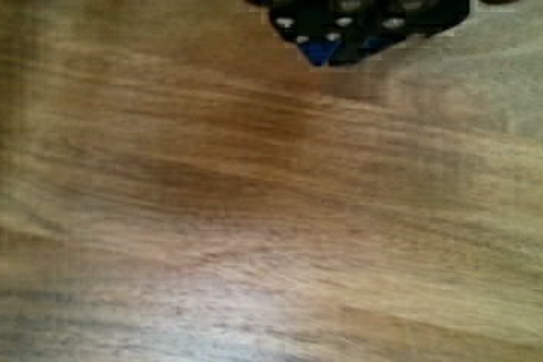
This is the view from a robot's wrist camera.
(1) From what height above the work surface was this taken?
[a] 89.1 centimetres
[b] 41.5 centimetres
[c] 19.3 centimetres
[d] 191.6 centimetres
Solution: c
